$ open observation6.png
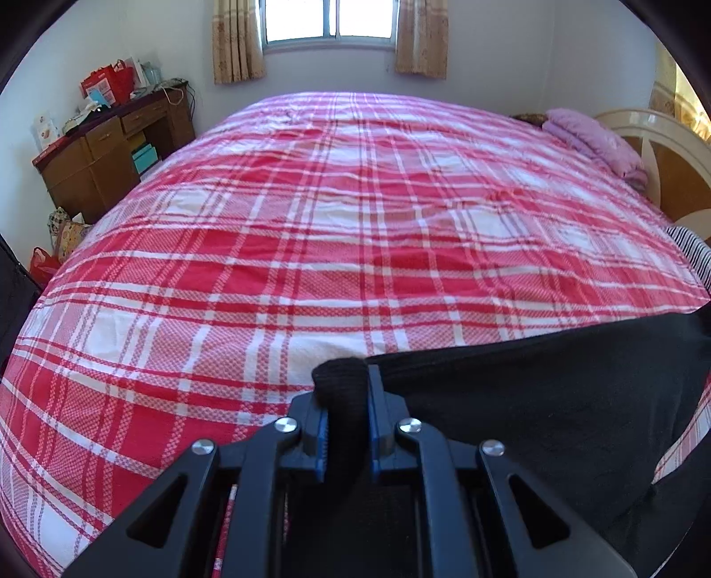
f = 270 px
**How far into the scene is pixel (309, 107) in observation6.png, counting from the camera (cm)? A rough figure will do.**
65 centimetres.

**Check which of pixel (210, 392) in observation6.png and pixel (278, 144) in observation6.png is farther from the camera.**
Pixel (278, 144) in observation6.png.

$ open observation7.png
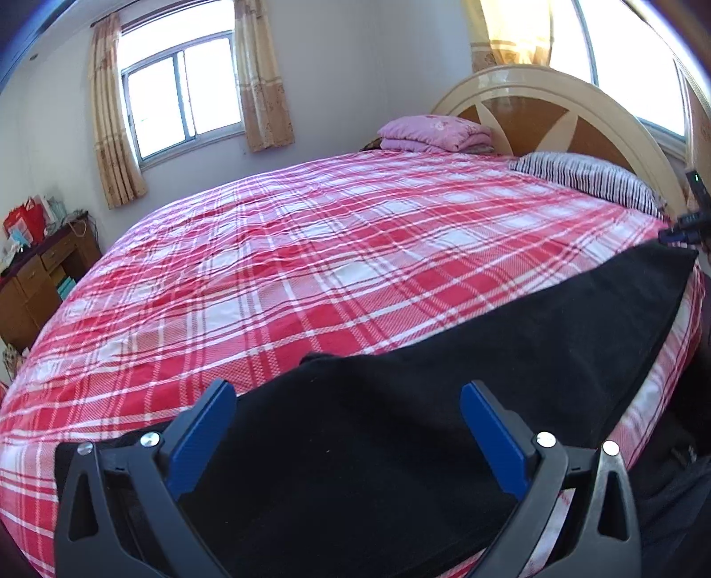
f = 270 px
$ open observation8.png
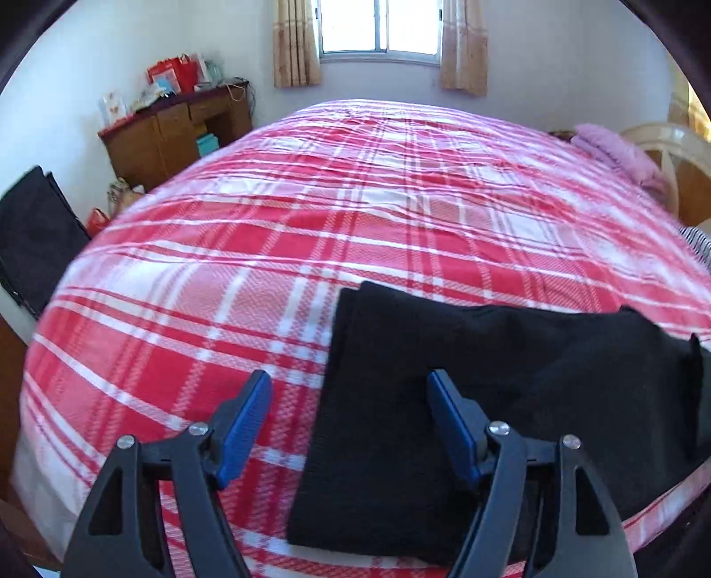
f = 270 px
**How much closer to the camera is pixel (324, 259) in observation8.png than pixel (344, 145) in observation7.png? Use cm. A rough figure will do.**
188 centimetres.

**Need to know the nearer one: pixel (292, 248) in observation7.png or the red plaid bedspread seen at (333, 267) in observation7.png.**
The red plaid bedspread seen at (333, 267) in observation7.png.

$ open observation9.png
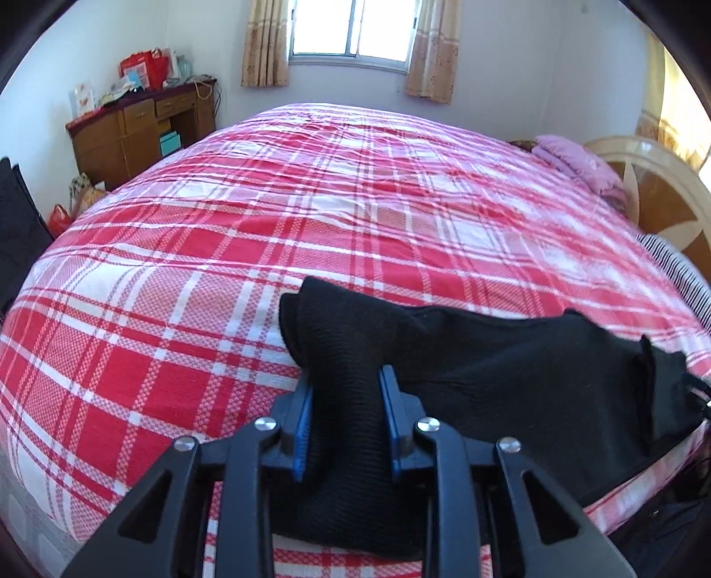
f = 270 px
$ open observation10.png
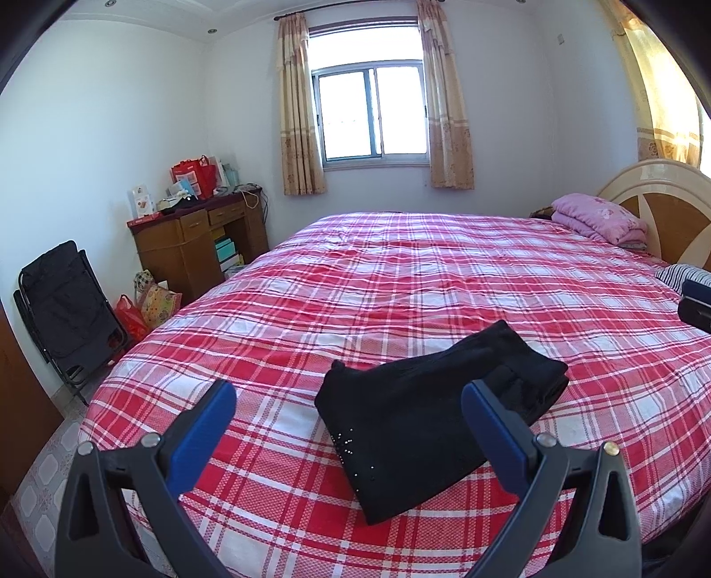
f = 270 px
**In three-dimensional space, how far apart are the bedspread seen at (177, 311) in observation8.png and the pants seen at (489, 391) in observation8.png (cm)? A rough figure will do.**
18 centimetres.

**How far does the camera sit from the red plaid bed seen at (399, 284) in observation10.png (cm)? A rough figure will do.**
60 centimetres.

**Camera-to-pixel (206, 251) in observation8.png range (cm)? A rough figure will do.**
19 centimetres.

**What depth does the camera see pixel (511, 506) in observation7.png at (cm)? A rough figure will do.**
11 centimetres.

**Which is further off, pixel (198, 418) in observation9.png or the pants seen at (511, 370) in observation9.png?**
The pants seen at (511, 370) in observation9.png.

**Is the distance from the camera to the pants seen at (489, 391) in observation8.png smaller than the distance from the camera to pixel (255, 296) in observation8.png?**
Yes.

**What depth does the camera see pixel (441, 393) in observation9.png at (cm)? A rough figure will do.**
13 centimetres.

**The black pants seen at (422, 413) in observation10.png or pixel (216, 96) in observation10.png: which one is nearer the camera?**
The black pants seen at (422, 413) in observation10.png.

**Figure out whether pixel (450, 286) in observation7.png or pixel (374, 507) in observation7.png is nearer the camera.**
Pixel (374, 507) in observation7.png.

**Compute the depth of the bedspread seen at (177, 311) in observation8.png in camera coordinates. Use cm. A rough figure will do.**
14 centimetres.

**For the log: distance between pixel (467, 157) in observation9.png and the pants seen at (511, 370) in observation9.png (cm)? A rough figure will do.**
65 centimetres.

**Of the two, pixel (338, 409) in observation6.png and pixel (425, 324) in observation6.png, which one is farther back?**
Pixel (425, 324) in observation6.png.

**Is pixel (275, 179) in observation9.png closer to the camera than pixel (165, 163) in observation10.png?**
Yes.

